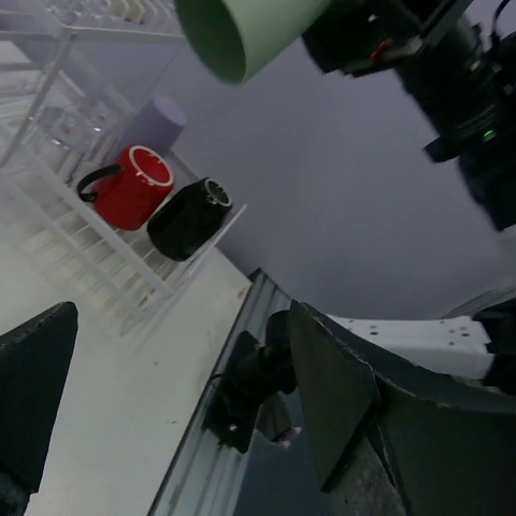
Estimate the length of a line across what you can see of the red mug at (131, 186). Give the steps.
Physical span ≈ 8.4 cm
Edges: (108, 166), (156, 209)
Apparent span = √((156 − 108)² + (209 − 166)²) = 64 px
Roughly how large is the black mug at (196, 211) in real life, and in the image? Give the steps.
Physical span ≈ 12.5 cm
Edges: (157, 249), (221, 188)
Apparent span = √((221 − 157)² + (249 − 188)²) = 88 px
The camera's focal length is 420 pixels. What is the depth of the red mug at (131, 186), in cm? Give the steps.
Depth = focal length × physical span / apparent span = 420 × 8.4 / 64 = 55.1 cm
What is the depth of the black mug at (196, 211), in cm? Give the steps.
Depth = focal length × physical span / apparent span = 420 × 12.5 / 88 = 59.7 cm
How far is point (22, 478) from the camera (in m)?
0.110
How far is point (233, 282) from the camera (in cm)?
78.3
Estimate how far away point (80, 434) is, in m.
0.420
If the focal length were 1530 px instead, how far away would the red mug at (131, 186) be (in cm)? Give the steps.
Depth = focal length × physical span / apparent span = 1530 × 8.4 / 64 = 200.8 cm
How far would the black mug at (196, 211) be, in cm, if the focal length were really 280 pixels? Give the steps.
Depth = focal length × physical span / apparent span = 280 × 12.5 / 88 = 39.8 cm
